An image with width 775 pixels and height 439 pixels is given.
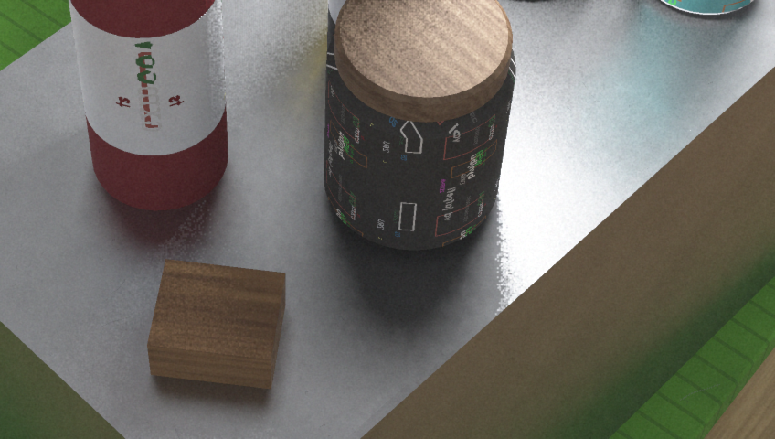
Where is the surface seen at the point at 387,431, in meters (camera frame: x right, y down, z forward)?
(0.000, 0.087, 0.779)

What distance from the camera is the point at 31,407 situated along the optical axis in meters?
0.829

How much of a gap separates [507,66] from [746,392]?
4.124ft

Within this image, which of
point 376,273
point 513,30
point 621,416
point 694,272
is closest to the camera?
point 376,273

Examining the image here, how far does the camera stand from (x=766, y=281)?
1.149 meters

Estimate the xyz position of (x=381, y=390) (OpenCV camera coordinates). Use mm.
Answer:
(-2, 70, 771)

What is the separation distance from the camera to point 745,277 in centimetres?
110.0

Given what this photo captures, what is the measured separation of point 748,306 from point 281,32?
0.403 m

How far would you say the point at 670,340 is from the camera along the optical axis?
41.55 inches

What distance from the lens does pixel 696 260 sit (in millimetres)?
990

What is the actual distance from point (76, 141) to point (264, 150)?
0.274 feet

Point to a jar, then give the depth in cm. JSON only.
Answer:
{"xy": [417, 117], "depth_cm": 73.4}

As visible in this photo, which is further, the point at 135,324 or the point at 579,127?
the point at 579,127

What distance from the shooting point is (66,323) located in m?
0.783

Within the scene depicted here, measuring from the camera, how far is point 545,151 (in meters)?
0.845

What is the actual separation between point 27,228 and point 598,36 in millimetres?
279

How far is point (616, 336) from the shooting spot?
0.961 meters

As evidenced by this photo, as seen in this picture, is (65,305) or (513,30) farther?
(513,30)
